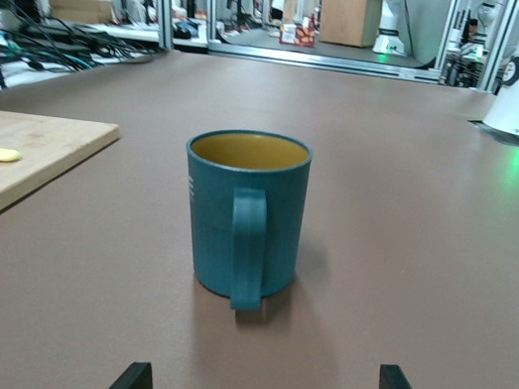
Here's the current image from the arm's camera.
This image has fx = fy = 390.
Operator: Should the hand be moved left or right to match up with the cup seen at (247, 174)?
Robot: Left.
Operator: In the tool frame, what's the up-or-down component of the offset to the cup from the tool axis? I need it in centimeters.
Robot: 8.6 cm up.
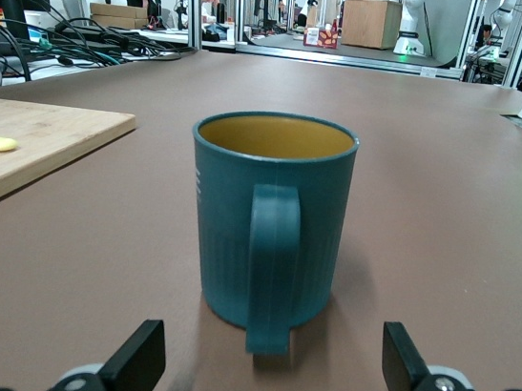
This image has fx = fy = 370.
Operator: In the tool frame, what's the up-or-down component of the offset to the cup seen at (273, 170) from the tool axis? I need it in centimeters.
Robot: 7.1 cm up.
